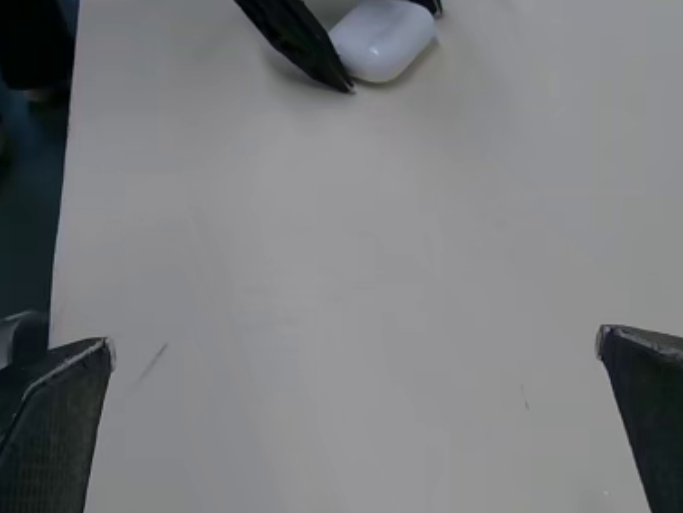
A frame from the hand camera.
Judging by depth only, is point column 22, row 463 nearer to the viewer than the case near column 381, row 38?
Yep
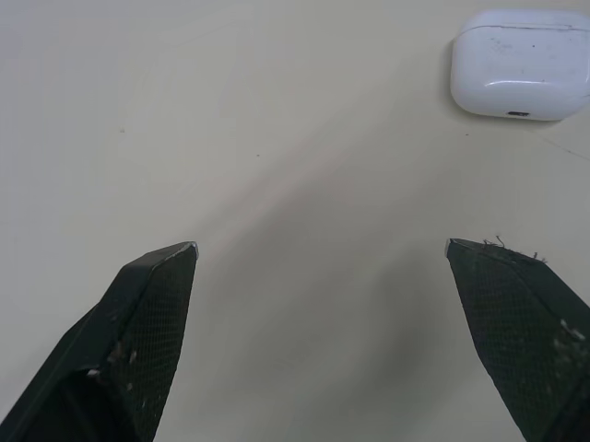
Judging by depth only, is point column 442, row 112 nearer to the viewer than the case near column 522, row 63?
Nope
